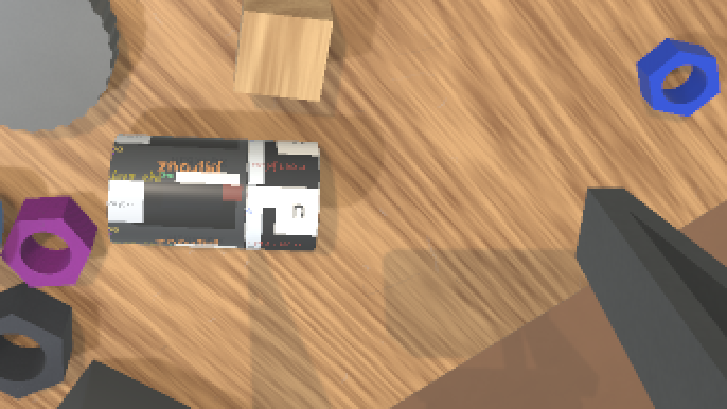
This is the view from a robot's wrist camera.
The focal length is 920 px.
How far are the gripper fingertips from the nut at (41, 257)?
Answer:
~0.212 m.
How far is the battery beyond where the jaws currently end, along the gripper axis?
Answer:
~0.137 m.
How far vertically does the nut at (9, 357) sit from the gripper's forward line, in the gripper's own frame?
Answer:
0.158 m down.
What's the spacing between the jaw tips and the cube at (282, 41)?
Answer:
~0.145 m.
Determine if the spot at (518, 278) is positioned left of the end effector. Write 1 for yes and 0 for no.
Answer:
0
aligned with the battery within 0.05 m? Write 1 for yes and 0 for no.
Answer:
0
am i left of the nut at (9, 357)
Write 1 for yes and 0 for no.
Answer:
0
